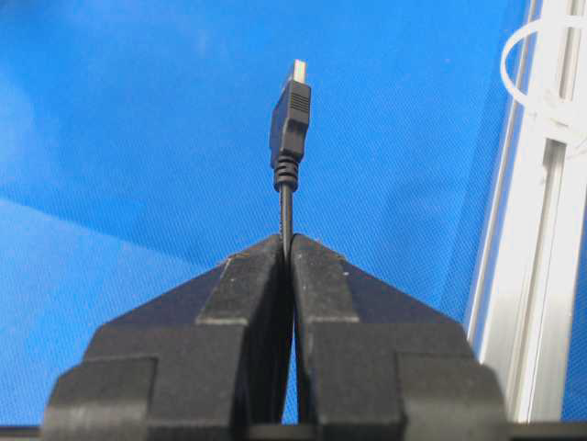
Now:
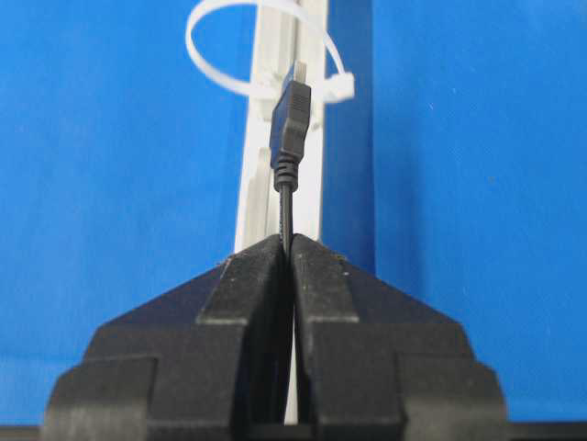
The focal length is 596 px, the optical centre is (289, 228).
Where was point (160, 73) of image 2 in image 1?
[419, 71]
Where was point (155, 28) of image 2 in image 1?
[418, 29]
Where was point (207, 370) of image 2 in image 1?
on the gripper
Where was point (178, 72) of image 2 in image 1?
[436, 74]
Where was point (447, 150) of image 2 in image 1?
out of view
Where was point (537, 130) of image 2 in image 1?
out of view
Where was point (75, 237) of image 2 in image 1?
[329, 202]
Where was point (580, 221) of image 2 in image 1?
out of view
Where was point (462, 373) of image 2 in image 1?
on the gripper
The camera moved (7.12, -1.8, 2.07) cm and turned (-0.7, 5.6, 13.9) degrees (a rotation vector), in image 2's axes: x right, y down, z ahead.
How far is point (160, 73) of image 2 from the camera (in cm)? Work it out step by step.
In image 1: (419, 71)
Lens distortion: small
Without the rotation = (419, 71) rotated by (0.7, -5.6, -13.9) degrees = (318, 46)
Parallax in x = 318 − 160 = 158 px
Pixels from centre = 318 − 289 = 29 px
Depth = (focal length × move right − pixels from centre × move ahead) ÷ parallax = (596 × 7.12 − 29 × 2.07) ÷ 158 = (4243.52 − 60.03) ÷ 158 = 4183.49 ÷ 158 = 26.5 cm
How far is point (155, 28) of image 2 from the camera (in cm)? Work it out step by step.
In image 1: (418, 29)
Lens distortion: small
Without the rotation = (418, 29) rotated by (0.7, -5.6, -13.9) degrees = (307, 5)
Parallax in x = 307 − 155 = 152 px
Pixels from centre = 307 − 289 = 18 px
Depth = (focal length × move right − pixels from centre × move ahead) ÷ parallax = (596 × 7.12 − 18 × 2.07) ÷ 152 = (4243.52 − 37.26) ÷ 152 = 4206.26 ÷ 152 = 27.7 cm
